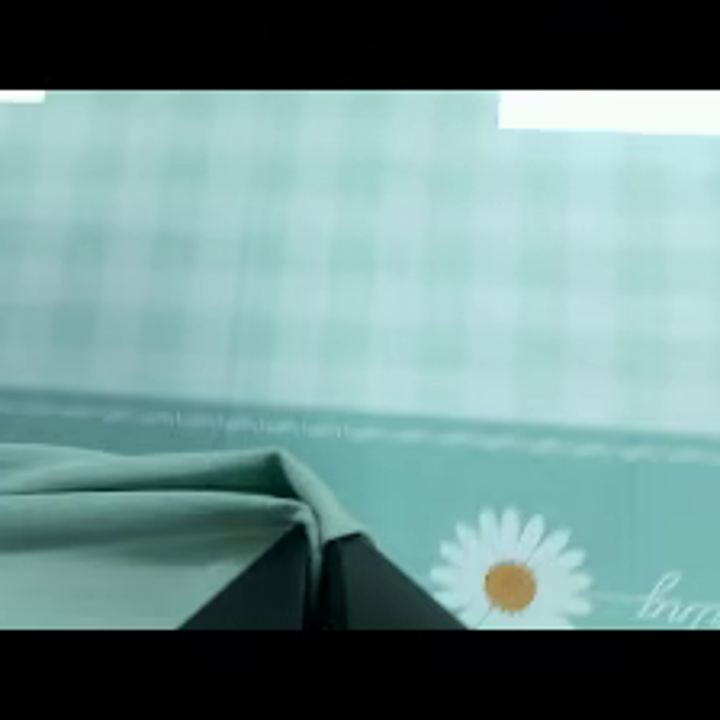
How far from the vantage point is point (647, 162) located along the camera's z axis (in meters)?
0.614

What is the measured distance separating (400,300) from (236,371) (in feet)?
0.492

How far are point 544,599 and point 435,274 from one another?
274 millimetres

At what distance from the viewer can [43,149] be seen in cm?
67.2

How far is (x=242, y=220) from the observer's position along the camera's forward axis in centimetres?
64.3

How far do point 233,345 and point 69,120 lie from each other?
0.870ft

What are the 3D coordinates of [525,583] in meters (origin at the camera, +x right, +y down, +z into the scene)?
(0.164, 0.141, 0.568)

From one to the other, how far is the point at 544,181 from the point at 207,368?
32.5 cm

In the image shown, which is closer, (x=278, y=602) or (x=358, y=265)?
(x=278, y=602)

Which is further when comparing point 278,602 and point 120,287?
point 120,287

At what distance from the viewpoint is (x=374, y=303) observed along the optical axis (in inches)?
24.38

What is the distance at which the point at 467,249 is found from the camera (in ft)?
2.036

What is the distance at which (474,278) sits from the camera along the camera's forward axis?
0.615 meters

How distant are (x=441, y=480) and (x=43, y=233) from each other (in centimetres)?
41.0

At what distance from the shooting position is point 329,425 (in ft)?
1.984

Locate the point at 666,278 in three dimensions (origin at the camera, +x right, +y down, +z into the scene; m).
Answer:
(0.286, -0.099, 0.597)

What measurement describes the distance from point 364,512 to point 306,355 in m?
0.139

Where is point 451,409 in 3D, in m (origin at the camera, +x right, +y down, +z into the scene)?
(0.113, 0.008, 0.596)

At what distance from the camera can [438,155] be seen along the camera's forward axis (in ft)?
2.098

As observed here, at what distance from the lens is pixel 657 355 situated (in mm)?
588

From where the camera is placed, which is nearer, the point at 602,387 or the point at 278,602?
the point at 278,602
